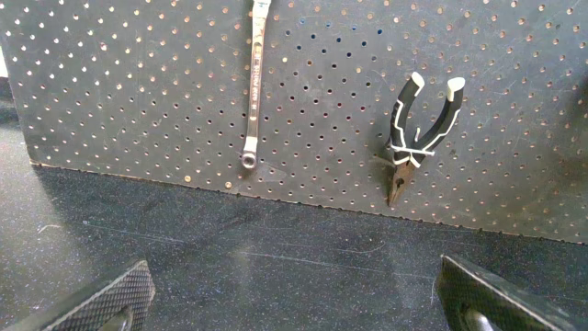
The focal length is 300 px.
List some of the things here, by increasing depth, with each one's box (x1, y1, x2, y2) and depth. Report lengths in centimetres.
1. black and white pliers: [387, 72, 465, 205]; 30.9 cm
2. silver metal wrench: [242, 0, 271, 169]; 31.7 cm
3. black pegboard: [0, 0, 588, 242]; 33.1 cm

